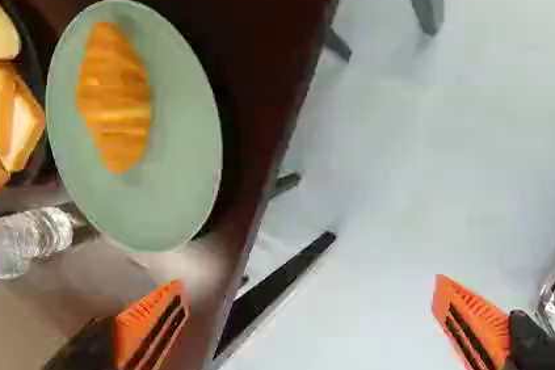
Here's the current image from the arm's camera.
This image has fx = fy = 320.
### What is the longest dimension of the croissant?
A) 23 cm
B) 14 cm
B

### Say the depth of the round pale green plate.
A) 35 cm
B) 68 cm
A

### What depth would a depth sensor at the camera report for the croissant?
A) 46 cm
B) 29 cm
B

